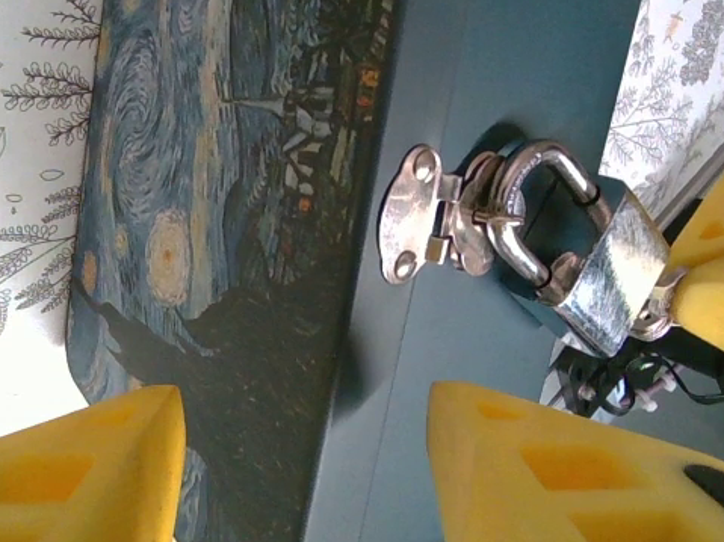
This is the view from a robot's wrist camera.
> If a strip of tape covers one side edge of the picture far enough to hide the hasp but not the padlock, which edge is it on: right or left? Answer in JSON.
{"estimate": "left"}
> Turning the photo 90 degrees so its left edge becomes the bottom, would the padlock be below or above the gripper? Answer in JSON.
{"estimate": "above"}
